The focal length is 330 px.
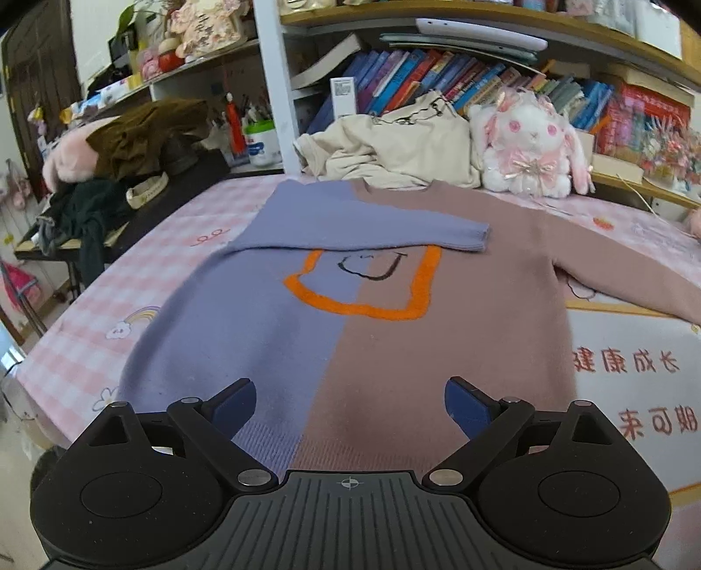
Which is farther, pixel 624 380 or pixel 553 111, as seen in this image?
pixel 553 111

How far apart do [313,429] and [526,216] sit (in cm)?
37.3

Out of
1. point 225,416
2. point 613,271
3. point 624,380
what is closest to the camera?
point 225,416

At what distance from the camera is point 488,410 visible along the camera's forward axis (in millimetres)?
99

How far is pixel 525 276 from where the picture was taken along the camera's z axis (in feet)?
0.95

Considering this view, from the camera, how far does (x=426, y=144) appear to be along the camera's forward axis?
1.606 feet

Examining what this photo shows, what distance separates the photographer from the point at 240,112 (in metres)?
0.74

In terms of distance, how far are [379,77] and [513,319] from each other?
53.3 centimetres

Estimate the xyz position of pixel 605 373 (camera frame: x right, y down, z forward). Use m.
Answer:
(0.205, 0.057, 0.202)

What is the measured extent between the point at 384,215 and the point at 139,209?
0.48 m

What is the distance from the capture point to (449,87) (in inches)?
19.62

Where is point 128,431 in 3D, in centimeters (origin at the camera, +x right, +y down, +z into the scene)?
(-5.9, 3.4, 6.7)

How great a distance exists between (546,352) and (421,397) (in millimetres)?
108

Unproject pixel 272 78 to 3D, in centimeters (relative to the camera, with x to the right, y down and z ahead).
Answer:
(-14.8, -41.9, 49.3)

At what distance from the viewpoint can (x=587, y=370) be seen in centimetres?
20.8

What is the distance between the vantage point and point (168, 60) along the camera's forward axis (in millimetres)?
532

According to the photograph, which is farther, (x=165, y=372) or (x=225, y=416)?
(x=165, y=372)

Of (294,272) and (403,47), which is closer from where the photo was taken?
(294,272)

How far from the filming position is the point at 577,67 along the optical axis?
16.27 inches

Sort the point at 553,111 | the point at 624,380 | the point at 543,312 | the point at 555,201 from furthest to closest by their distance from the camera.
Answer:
the point at 555,201 → the point at 553,111 → the point at 543,312 → the point at 624,380

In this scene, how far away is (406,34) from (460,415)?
1.996ft

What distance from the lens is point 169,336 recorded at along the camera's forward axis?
278 millimetres

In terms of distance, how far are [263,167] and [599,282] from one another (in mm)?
690
